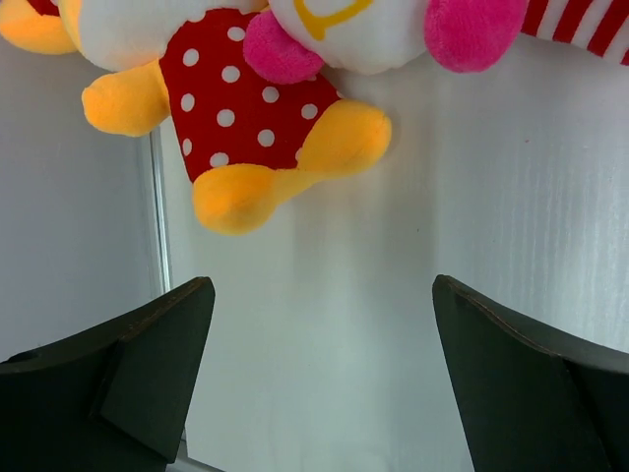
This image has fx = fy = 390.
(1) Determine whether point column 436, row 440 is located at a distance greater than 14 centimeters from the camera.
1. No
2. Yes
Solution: 2. Yes
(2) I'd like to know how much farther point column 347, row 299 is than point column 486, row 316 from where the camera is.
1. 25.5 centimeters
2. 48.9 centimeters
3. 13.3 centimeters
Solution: 3. 13.3 centimeters
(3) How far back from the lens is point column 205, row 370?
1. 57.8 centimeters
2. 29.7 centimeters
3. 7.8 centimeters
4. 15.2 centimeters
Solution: 2. 29.7 centimeters
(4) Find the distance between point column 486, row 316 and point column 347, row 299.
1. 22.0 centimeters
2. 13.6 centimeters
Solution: 2. 13.6 centimeters
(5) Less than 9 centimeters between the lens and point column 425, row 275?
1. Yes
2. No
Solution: 2. No
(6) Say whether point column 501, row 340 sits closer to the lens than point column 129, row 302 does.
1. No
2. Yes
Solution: 2. Yes
